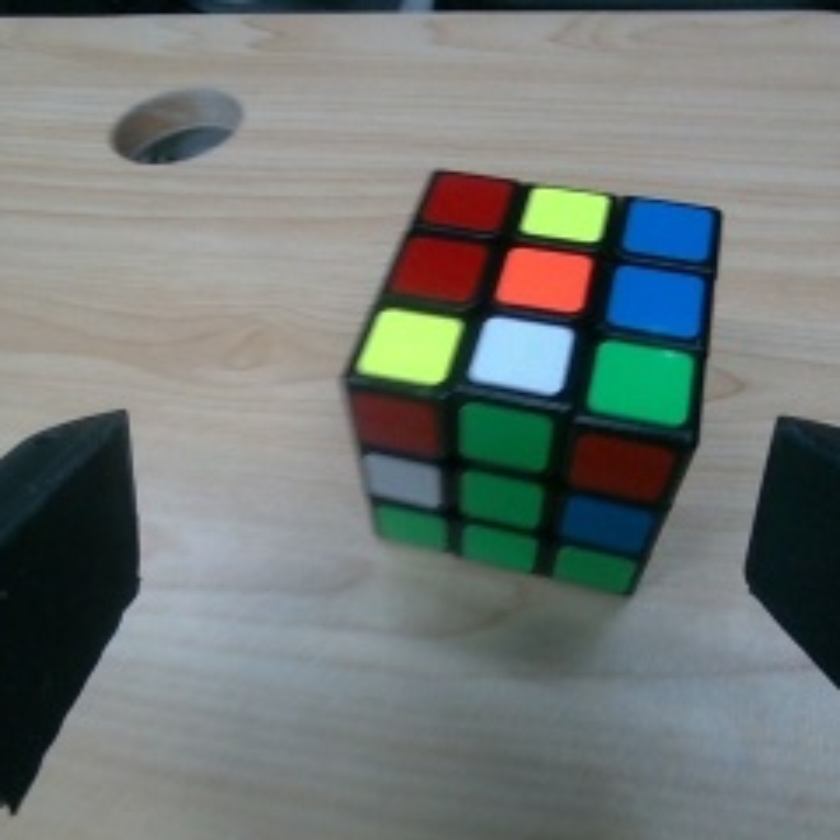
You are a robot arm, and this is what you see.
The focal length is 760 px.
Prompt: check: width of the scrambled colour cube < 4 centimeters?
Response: nope

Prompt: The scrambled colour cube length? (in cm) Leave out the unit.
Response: 7.5

